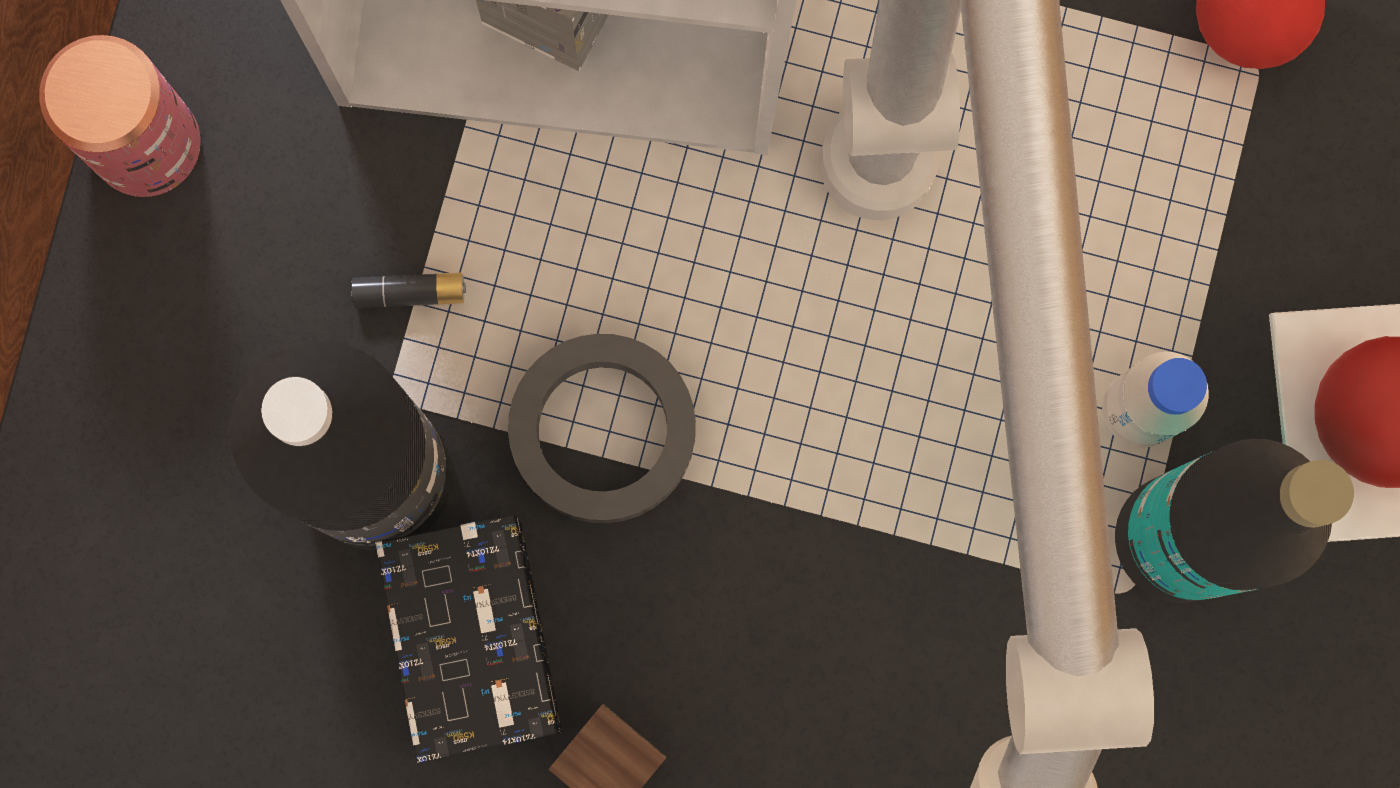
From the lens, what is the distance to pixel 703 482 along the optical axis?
137.4cm

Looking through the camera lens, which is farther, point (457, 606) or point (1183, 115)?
point (1183, 115)

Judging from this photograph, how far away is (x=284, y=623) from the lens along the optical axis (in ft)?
4.464

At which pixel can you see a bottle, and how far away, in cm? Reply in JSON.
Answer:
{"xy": [1231, 521], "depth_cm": 115.5}

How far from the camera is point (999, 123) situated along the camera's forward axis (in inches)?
37.41

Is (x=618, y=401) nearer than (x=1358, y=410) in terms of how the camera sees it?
No

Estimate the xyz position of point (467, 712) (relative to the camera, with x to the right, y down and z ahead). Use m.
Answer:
(-0.128, 0.176, 1.285)

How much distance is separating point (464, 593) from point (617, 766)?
130 mm

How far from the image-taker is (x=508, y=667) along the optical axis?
4.229ft

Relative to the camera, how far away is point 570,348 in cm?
135.9

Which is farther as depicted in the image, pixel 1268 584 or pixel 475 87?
pixel 475 87

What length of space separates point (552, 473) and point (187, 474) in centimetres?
21.7

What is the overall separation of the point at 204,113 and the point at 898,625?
0.515 m

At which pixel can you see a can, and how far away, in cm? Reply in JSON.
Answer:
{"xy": [120, 115], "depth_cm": 127.5}

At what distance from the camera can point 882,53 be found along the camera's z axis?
1.177 meters

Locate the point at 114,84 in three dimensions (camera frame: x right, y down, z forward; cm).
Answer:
(-32.1, -17.0, 127.7)

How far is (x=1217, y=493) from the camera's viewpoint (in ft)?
3.827

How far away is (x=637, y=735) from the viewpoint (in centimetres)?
130.9

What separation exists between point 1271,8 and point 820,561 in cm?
41.4
